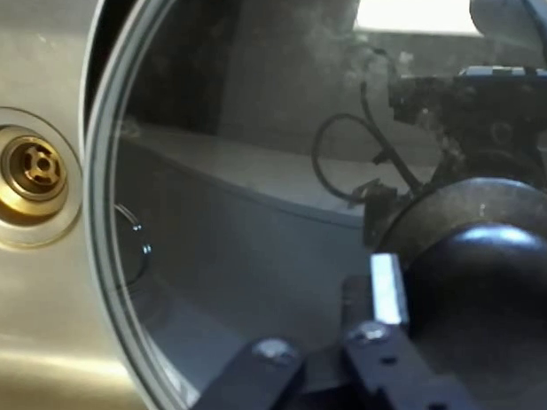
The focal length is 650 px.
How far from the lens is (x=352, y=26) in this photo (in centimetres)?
20.3

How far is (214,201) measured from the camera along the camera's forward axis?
0.733 feet

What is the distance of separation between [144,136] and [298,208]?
0.055 m

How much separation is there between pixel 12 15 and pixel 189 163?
35.6cm

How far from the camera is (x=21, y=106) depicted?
1.783 ft

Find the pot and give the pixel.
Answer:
(105, 36)

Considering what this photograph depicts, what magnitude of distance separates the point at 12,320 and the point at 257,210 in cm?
45.3

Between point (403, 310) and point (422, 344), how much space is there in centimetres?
2.4

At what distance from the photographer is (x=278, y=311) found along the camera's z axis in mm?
227

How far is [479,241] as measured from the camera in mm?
149

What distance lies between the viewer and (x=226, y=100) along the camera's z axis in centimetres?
21.7

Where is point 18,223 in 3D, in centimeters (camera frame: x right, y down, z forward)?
(-21.5, 1.7, 59.3)

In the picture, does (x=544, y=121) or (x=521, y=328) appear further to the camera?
(x=544, y=121)

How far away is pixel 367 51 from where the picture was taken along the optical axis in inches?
8.02

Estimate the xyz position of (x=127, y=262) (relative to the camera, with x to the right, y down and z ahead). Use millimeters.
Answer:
(-48, 19, 227)

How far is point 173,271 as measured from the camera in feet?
0.758

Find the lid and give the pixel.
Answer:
[293, 126]

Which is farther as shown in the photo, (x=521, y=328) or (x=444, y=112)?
(x=444, y=112)

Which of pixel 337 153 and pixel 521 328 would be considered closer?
pixel 521 328
